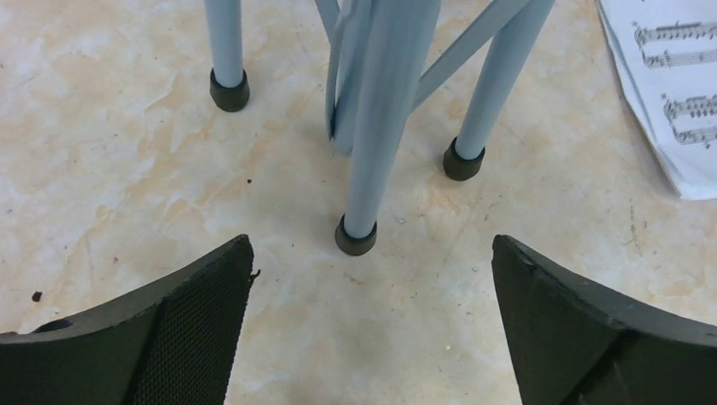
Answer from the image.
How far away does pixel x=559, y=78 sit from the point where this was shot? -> 25.0 centimetres.
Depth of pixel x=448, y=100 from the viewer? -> 24.1 centimetres.
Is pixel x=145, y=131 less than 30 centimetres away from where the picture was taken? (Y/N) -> Y.
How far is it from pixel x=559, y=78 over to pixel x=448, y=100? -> 7.2 centimetres.
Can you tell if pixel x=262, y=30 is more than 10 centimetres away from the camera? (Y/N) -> Y.
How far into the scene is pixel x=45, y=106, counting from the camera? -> 22.4 centimetres.
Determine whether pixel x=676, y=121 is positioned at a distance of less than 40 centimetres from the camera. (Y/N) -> Y.
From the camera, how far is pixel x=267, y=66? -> 23.8 centimetres.
